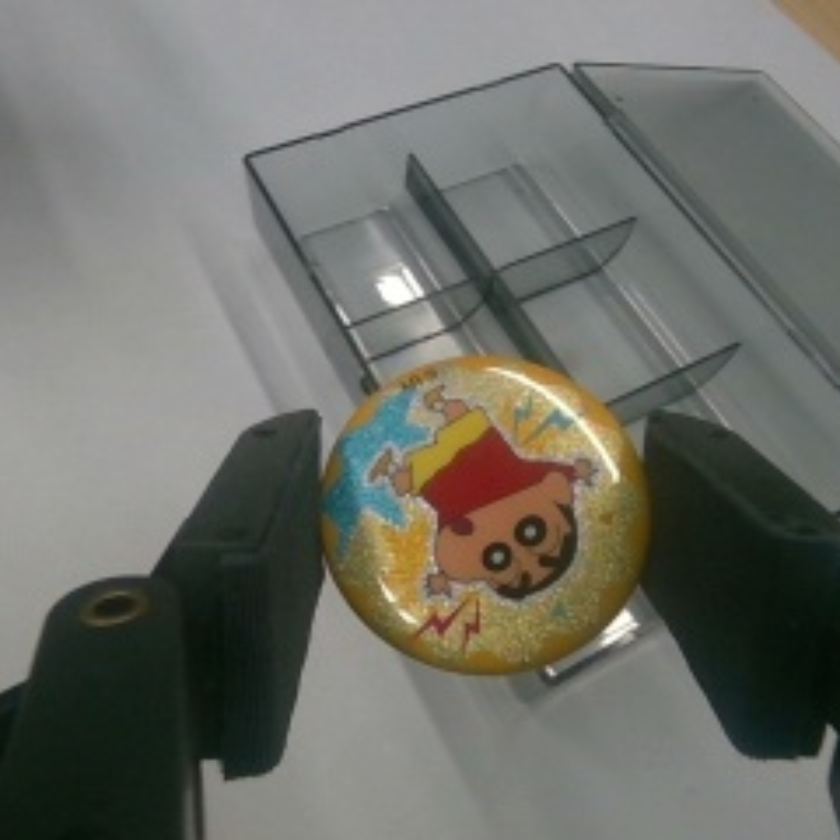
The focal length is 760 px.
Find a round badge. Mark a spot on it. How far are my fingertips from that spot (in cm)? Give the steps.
Where the fingertips would meet: pixel (462, 464), depth ≈ 11.2 cm
Round badge: pixel (488, 495), depth ≈ 8.4 cm
Forward = object depth - fingertip depth = 8.4 - 11.2 = -2.8 cm
Right of the fingertips ≈ 0.1 cm
Down from the fingertips ≈ 0.2 cm
Distance = √(forward² + right² + down²) = √((-2.8)² + 0.1² + 0.2²) = 2.8 cm
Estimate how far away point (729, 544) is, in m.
0.074
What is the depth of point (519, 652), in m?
0.082
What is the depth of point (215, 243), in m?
0.280
